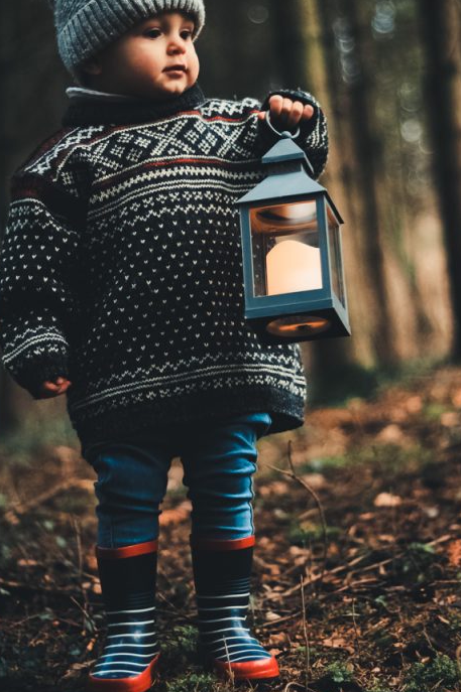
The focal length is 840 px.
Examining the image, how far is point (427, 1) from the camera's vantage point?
790 centimetres

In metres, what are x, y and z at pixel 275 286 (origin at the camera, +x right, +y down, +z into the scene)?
(0.13, -0.17, 2.35)

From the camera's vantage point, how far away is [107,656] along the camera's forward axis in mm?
2457

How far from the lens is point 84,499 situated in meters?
4.56

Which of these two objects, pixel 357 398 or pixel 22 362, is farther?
pixel 357 398

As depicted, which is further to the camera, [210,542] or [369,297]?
[369,297]

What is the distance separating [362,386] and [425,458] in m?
2.47

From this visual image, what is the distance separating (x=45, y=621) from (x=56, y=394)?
0.99 metres

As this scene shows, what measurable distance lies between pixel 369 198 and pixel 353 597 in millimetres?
9452

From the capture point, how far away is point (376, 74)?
13168 millimetres

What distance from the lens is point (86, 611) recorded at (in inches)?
118

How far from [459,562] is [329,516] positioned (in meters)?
0.89

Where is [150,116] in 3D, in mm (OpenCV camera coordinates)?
(-252, -725, 2611)

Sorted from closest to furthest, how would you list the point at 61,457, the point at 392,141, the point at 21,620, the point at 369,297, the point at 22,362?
1. the point at 22,362
2. the point at 21,620
3. the point at 61,457
4. the point at 369,297
5. the point at 392,141

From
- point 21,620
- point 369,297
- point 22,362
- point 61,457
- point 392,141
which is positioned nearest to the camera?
point 22,362

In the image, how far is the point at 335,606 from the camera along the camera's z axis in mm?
2931

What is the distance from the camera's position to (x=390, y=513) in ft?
12.0

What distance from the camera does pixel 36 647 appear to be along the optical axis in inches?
110

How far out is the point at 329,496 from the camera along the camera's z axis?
419 centimetres

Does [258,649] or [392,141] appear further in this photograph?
[392,141]

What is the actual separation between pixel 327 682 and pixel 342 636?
1.03 ft

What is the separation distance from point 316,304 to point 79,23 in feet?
3.97

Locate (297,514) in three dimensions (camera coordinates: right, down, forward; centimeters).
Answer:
(31, 78, 397)
